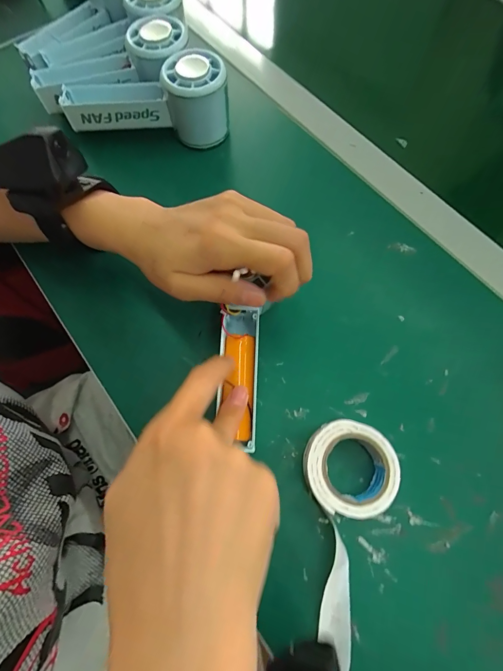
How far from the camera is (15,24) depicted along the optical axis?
1.372 feet

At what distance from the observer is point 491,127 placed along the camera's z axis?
795 millimetres

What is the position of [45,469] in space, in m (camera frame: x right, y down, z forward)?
(-0.136, 0.088, 0.217)

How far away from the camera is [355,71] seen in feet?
1.811

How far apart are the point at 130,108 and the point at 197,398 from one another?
0.956 feet

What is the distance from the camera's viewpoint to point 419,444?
0.235m

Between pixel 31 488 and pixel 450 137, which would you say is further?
pixel 450 137

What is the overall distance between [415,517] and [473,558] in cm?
4.0

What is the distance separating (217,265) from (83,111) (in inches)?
9.83

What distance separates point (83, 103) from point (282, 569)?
0.418 metres

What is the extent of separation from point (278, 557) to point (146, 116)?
38.1 cm

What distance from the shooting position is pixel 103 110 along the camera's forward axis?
30.5 centimetres

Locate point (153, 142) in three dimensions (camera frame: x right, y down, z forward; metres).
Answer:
(-0.099, -0.194, 0.331)

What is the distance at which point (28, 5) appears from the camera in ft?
1.325

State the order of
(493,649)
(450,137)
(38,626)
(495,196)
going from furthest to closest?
(495,196), (450,137), (493,649), (38,626)

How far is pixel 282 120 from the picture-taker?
1.227 feet

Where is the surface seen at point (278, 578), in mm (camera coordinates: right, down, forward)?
(17, 153, 207)

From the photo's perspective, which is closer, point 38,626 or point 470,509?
point 38,626

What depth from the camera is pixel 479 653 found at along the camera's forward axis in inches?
7.61

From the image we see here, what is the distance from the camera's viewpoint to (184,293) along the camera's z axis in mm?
201

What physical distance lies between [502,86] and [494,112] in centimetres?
9.5

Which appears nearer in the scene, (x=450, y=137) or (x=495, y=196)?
(x=450, y=137)

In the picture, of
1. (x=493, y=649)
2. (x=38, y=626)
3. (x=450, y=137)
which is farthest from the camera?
(x=450, y=137)
